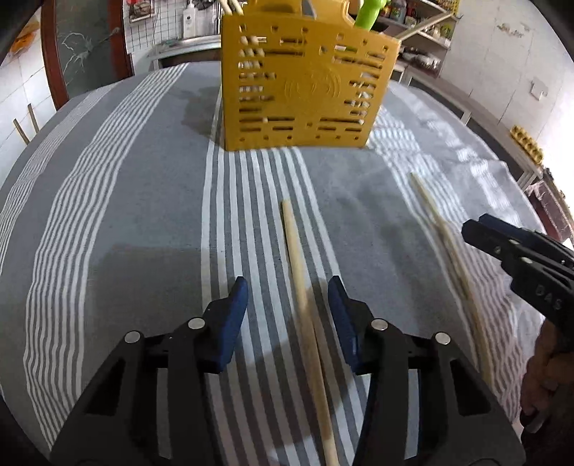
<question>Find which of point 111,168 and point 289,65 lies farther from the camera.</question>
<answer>point 111,168</answer>
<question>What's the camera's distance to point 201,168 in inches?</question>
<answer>6.9 inches</answer>
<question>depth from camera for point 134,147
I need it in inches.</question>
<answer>7.3 inches</answer>
